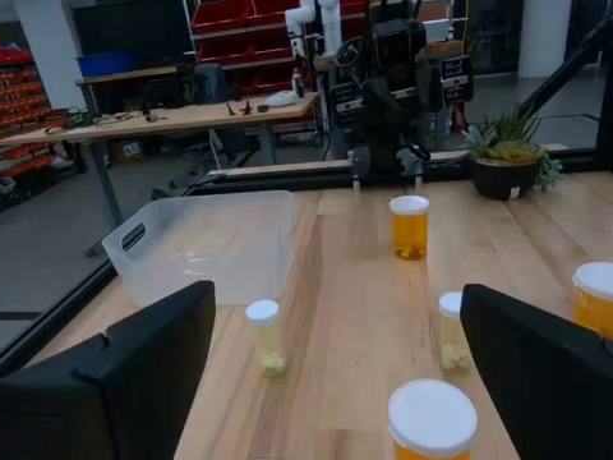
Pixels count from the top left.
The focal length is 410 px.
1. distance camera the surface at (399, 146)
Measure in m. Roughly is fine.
0.7 meters
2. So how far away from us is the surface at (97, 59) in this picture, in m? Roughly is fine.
3.5 meters
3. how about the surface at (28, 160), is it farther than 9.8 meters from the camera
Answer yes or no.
No
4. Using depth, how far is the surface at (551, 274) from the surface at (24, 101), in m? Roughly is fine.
4.9 meters
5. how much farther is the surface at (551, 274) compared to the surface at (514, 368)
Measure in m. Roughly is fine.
0.3 meters
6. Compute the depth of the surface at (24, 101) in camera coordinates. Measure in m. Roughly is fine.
4.0 meters
